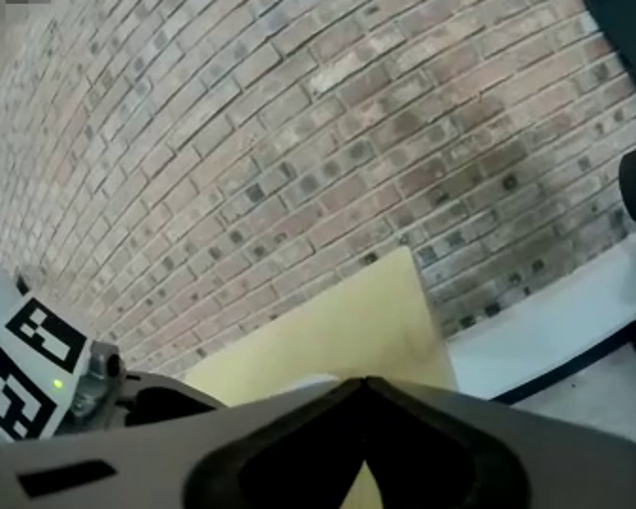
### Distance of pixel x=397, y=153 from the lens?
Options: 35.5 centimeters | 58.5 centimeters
58.5 centimeters

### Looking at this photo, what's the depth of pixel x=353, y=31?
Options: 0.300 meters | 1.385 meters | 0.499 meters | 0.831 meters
0.499 meters

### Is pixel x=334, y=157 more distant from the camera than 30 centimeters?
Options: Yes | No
Yes

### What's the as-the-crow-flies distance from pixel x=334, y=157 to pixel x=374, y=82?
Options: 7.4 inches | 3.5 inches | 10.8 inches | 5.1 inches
7.4 inches

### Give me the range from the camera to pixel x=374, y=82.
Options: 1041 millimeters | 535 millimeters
535 millimeters

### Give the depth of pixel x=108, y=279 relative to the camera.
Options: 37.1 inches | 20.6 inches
37.1 inches

